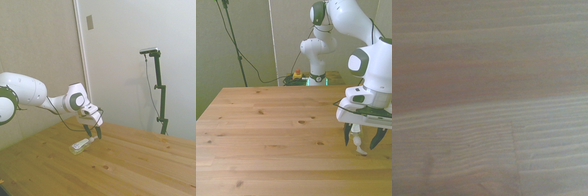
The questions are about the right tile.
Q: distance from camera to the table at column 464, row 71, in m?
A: 0.178m
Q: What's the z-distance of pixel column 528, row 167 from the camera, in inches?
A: 6.8in
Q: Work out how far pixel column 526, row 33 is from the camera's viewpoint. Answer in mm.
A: 192mm
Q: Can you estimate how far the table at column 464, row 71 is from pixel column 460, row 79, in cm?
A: 0.5cm
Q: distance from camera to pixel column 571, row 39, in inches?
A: 7.8in
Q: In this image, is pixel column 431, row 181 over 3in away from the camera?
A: yep
